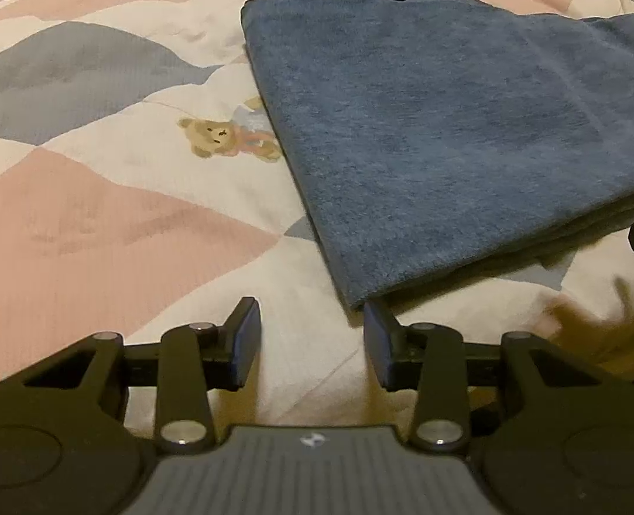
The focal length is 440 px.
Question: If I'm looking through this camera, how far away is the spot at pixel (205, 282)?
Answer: about 17.1 centimeters

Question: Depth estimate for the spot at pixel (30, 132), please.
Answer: about 19.9 centimeters

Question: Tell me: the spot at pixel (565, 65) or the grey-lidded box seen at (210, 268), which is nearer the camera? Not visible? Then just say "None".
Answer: None

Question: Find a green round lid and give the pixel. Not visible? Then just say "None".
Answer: None

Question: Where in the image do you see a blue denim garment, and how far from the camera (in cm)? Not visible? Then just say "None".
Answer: (485, 133), 23.5 centimeters

